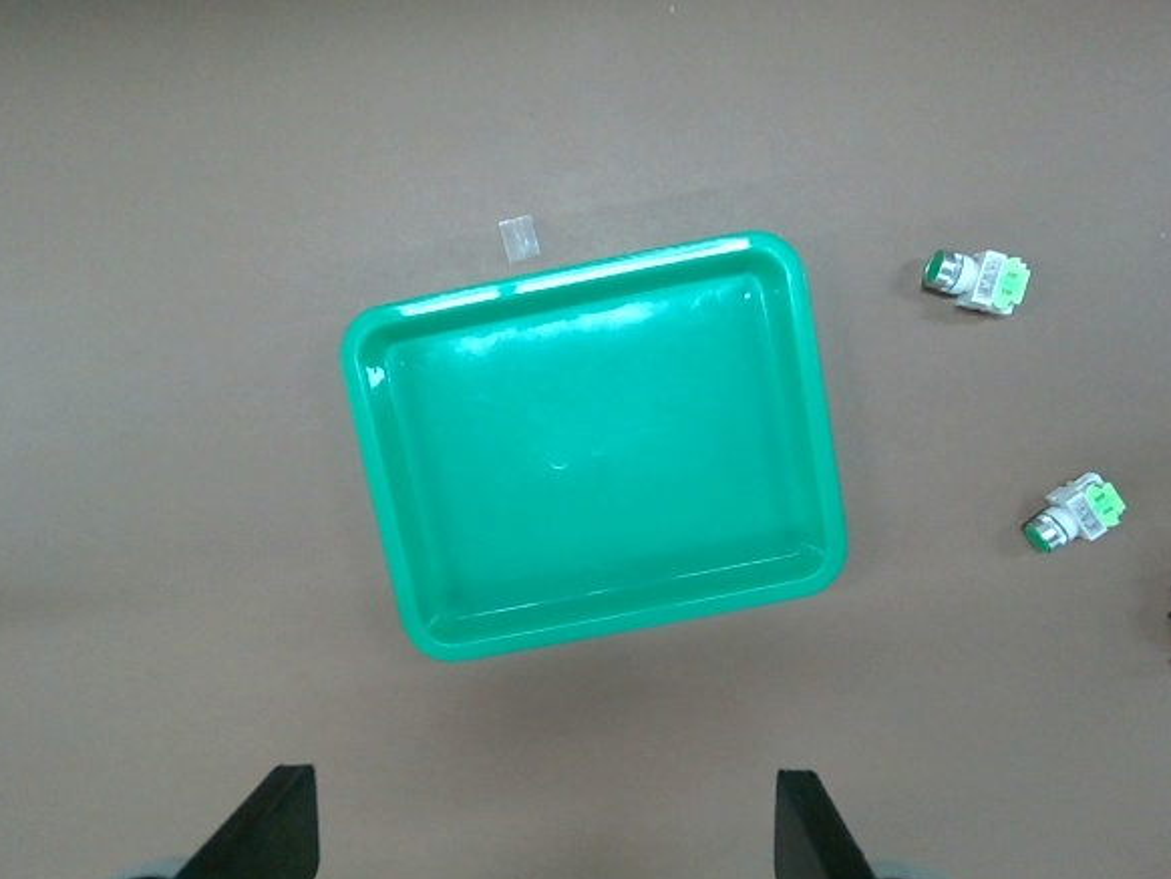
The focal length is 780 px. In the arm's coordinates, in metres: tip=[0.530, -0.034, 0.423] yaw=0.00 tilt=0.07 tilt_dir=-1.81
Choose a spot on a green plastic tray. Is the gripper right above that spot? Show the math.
Green plastic tray: pixel (598, 443)
Going straight down, the gripper lands at: (594, 480)
Error right in the image ≈ 0.004 m
Error up in the image ≈ 0.029 m
Image right, in the arm's axes = (cos(yaw), sin(yaw)) = (cos(0.00), sin(0.00)) = (1.000, 0.000)
Image up, in the arm's axes = (-sin(yaw), cos(yaw)) = (0.000, 1.000)
Move = error right × image right + error up × image up = 0.004 × (1.000, 0.000) + 0.029 × (0.000, 1.000) = (0.004, 0.029) m
Goal = tip + move = (0.530, -0.034) + (0.004, 0.029) = (0.534, -0.005) m
Length of the move = √(0.004² + 0.029²) = 0.029 m
Lined up (within 0.02 m)? 0.029 ≥ 0.02, so no
